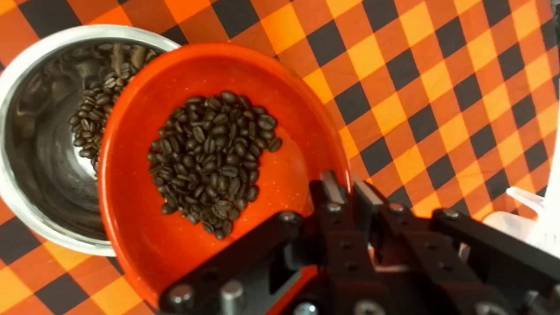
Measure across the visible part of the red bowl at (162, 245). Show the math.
True span ≈ 13.4 cm
Edges: (102, 214), (310, 90)
Apparent span = √((310 − 102)² + (214 − 90)²) = 242 px
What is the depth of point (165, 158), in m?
0.226
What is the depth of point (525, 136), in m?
0.493
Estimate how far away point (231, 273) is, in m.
0.091
